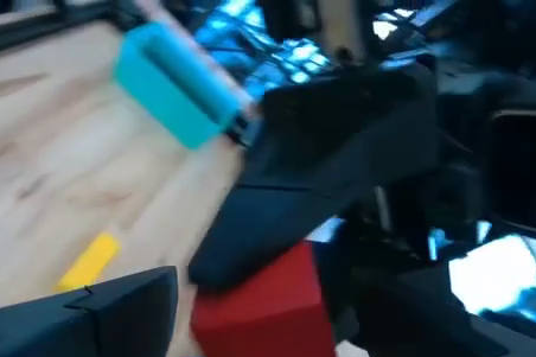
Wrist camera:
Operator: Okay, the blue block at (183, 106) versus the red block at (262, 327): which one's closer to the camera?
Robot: the red block
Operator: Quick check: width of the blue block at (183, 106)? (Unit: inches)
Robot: 7.3 inches
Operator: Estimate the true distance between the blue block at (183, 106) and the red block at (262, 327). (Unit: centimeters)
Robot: 52.0 centimeters
